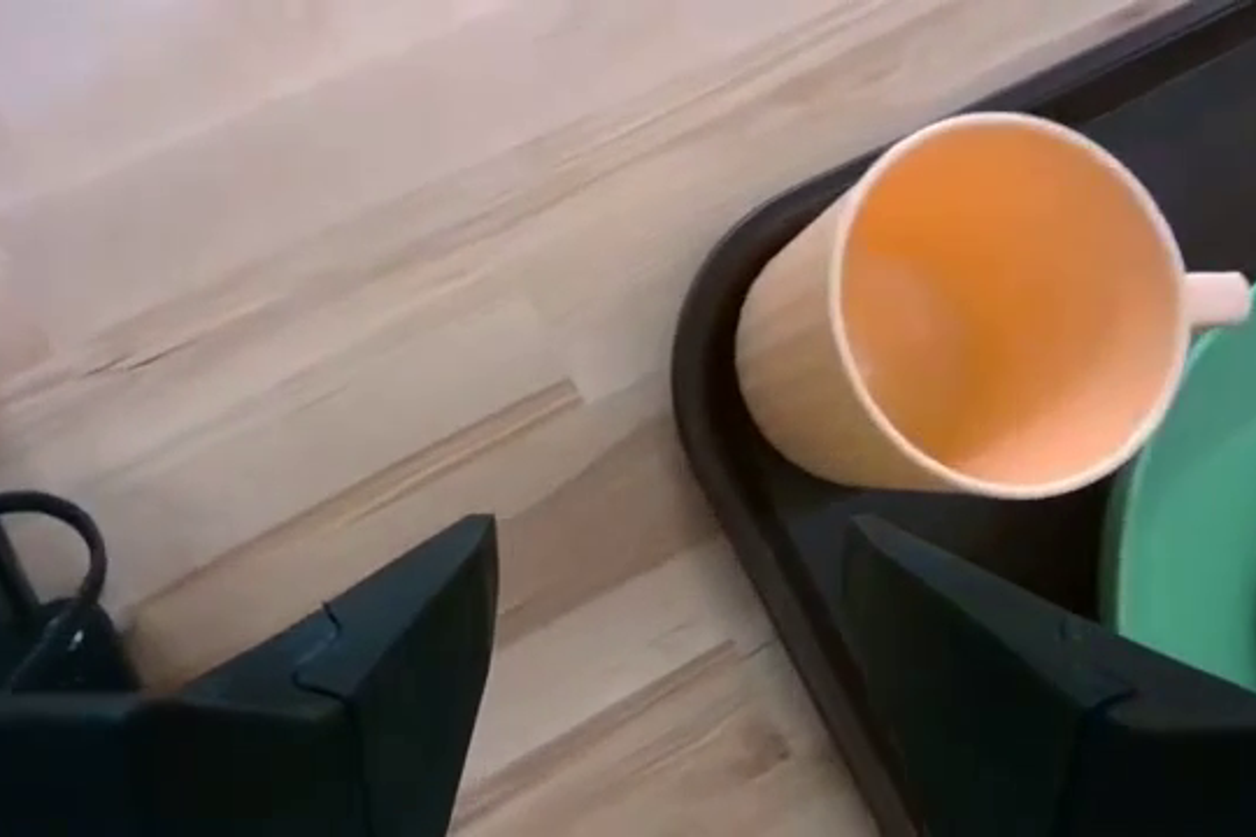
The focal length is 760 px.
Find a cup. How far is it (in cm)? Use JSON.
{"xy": [975, 310], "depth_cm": 23.1}
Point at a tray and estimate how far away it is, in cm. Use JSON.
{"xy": [1208, 96], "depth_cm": 27.8}
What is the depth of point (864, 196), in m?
0.159
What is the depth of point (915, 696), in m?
0.087
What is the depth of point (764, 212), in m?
0.234
